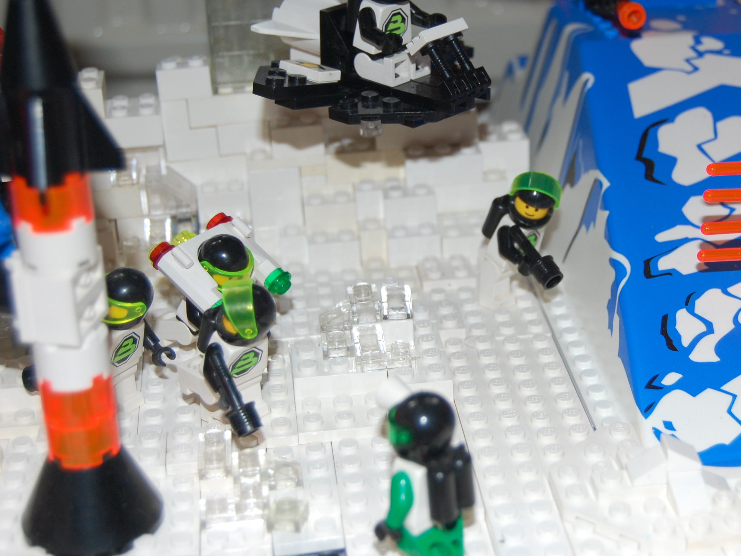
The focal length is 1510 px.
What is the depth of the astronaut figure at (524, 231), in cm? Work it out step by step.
Edges: (552, 176), (482, 304)
Actual size ≈ 4.1 cm
Apparent size = sqrt((552 - 482)^2 + (304 - 176)^2) = 146 px
Distance = focal length * actual size / apparent size = 1510 * 4.1 / 146 = 42.4 cm
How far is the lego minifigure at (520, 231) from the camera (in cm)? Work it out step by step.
Edges: (552, 176), (481, 304)
Actual size ≈ 4.1 cm
Apparent size = sqrt((552 - 481)^2 + (304 - 176)^2) = 146 px
Distance = focal length * actual size / apparent size = 1510 * 4.1 / 146 = 42.4 cm
